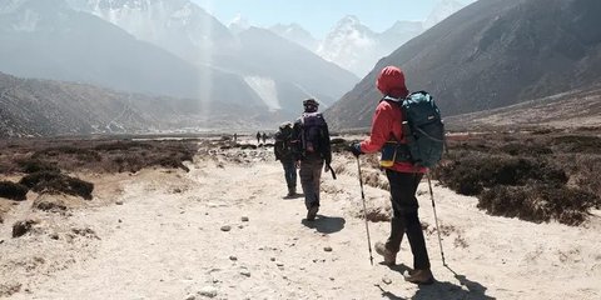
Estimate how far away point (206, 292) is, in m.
7.777
